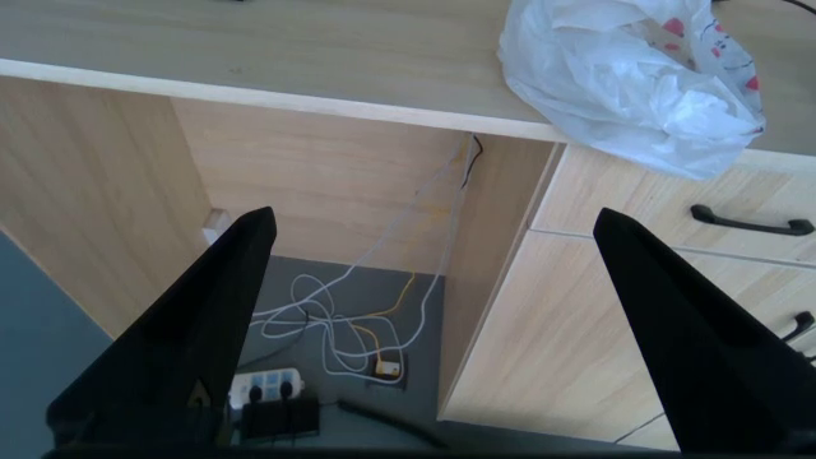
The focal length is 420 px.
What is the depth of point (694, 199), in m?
0.45
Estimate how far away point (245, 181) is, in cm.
114.1
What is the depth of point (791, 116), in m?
0.43
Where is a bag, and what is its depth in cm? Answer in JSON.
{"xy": [631, 77], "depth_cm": 32.9}
